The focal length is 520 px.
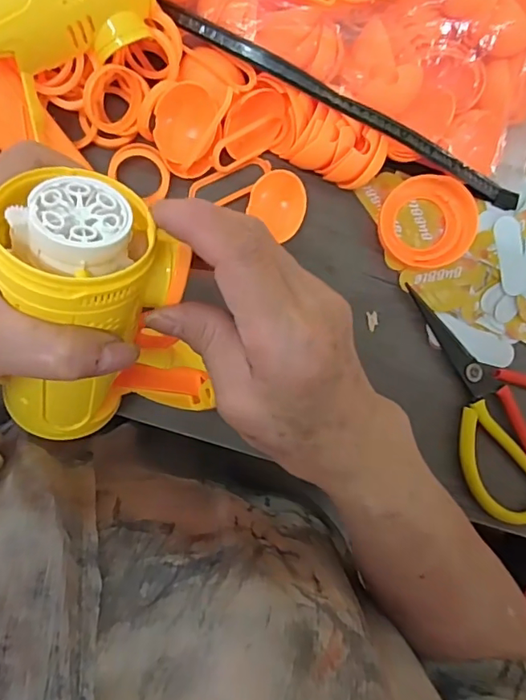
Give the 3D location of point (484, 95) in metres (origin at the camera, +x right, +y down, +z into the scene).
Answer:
(0.135, -0.157, 0.324)

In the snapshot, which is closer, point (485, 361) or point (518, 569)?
point (485, 361)

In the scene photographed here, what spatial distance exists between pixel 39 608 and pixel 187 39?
0.296 metres

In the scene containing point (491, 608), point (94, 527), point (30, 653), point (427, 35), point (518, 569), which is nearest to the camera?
point (30, 653)

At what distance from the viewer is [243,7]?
28.2cm

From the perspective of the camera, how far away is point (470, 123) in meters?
0.320

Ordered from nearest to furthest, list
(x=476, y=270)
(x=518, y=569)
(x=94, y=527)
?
(x=94, y=527) → (x=476, y=270) → (x=518, y=569)

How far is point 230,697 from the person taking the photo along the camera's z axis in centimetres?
17.1

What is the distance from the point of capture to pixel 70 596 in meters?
0.171

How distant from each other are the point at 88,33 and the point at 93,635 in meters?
0.266

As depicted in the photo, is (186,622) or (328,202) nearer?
(186,622)

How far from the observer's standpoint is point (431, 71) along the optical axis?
1.015 feet

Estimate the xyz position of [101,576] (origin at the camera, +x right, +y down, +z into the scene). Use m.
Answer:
(-0.059, 0.082, 0.188)

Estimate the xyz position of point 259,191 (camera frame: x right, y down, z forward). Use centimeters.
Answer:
(-0.2, -9.6, 31.3)

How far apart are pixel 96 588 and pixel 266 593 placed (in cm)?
6.3

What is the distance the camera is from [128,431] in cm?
30.8

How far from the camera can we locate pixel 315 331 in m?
0.171

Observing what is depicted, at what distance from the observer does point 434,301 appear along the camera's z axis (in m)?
0.349

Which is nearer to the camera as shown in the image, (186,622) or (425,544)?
(186,622)

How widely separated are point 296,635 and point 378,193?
0.264 meters

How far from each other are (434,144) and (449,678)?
289mm

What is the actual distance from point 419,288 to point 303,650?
23.2 cm

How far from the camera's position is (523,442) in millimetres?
359
